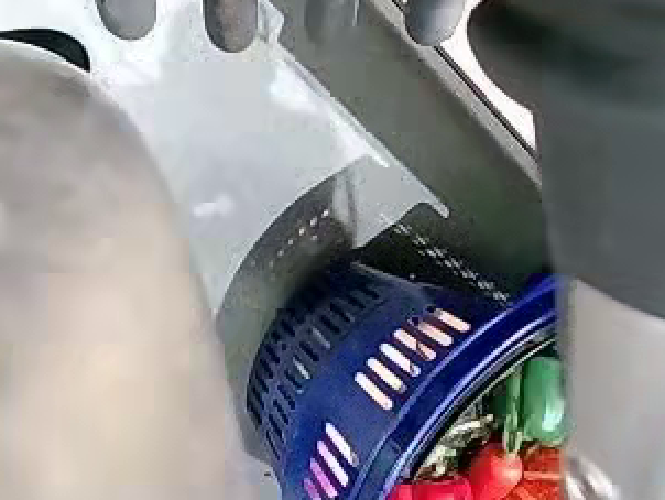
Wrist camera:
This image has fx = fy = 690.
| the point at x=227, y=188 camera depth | 56.6 cm |
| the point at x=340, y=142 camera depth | 60.4 cm |
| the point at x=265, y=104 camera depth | 55.9 cm |
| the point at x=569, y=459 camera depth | 9.1 cm |
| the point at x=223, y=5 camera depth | 19.0 cm |
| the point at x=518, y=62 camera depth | 6.2 cm |
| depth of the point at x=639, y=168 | 6.2 cm |
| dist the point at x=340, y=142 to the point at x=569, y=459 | 52.7 cm |
